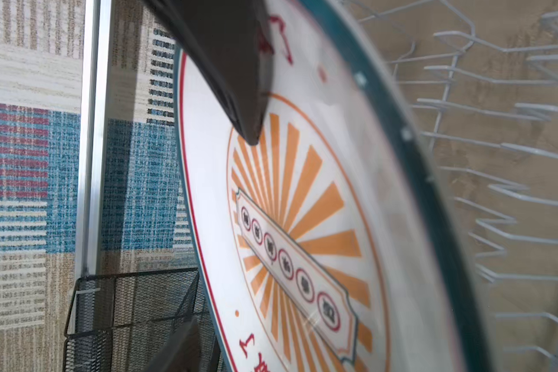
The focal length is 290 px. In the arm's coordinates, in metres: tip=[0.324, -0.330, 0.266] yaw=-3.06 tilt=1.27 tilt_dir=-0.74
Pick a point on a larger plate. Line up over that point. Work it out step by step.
Larger plate: pixel (347, 317)
Spot straight below the gripper: (332, 337)
Offset right in the picture ≈ 0.014 m
Offset up in the picture ≈ 0.008 m
Picture right, in the arm's axes = (cos(yaw), sin(yaw)) = (cos(-3.06), sin(-3.06)) = (-0.997, -0.082)
Picture up, in the arm's axes = (-sin(yaw), cos(yaw)) = (0.082, -0.997)
Move = offset right × picture right + offset up × picture up = 0.014 × (-0.997, -0.082) + 0.008 × (0.082, -0.997) = (-0.013, -0.009) m
Goal = tip + move = (0.324, -0.330) + (-0.013, -0.009) = (0.311, -0.339) m
Distance to move = √((-0.013)² + (-0.009)²) = 0.016 m
Lined up before the move (within 0.02 m)? 0.016 < 0.02, so yes
